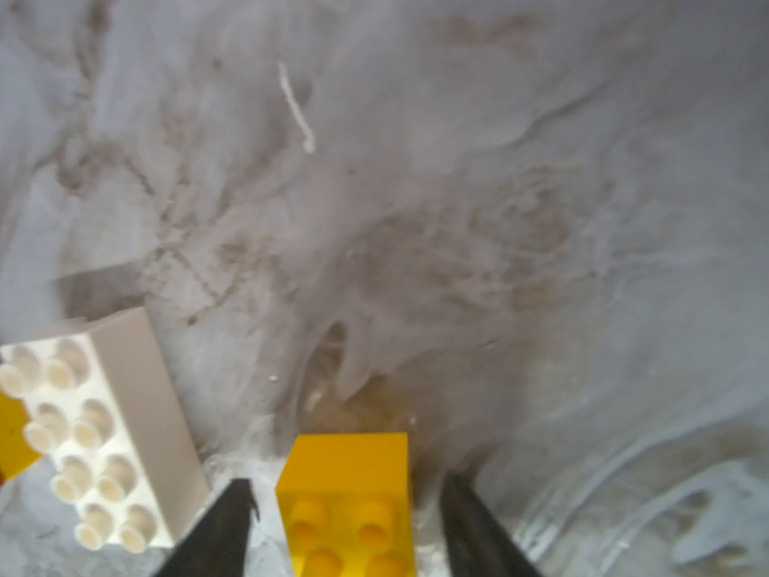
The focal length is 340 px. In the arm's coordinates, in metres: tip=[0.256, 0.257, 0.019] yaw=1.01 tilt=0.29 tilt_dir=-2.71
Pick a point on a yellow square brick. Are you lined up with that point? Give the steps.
Yellow square brick: at (346, 531)
Spot straight below the gripper: (351, 495)
Gap right in the picture ≈ 0.002 m
Gap up in the picture ≈ 0.002 m
Picture right, in the arm's axes = (cos(yaw), sin(yaw)) = (cos(1.01), sin(1.01)) = (0.532, 0.847)
Picture up, in the arm's axes = (-sin(yaw), cos(yaw)) = (-0.847, 0.532)
Move = gap right × picture right + gap up × picture up = 0.002 × (0.532, 0.847) + 0.002 × (-0.847, 0.532) = (-0.001, 0.003) m
Goal = tip + move = (0.256, 0.257) + (-0.001, 0.003) = (0.255, 0.260) m
Length of the move = √((-0.001)² + 0.003²) = 0.003 m
Lined up (within 0.02 m)? 0.003 < 0.02, so yes
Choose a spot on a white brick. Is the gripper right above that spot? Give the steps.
White brick: at (106, 447)
Spot straight below the gripper: (351, 495)
Gap right in the picture ≈ -0.065 m
Gap up in the picture ≈ 0.013 m
Picture right, in the arm's axes = (cos(yaw), sin(yaw)) = (cos(1.01), sin(1.01)) = (0.532, 0.847)
Picture up, in the arm's axes = (-sin(yaw), cos(yaw)) = (-0.847, 0.532)
Move = gap right × picture right + gap up × picture up = -0.065 × (0.532, 0.847) + 0.013 × (-0.847, 0.532) = (-0.046, -0.048) m
Goal = tip + move = (0.256, 0.257) + (-0.046, -0.048) = (0.210, 0.209) m
Length of the move = √((-0.046)² + (-0.048)²) = 0.066 m
Lined up (within 0.02 m)? 0.066 ≥ 0.02, so no
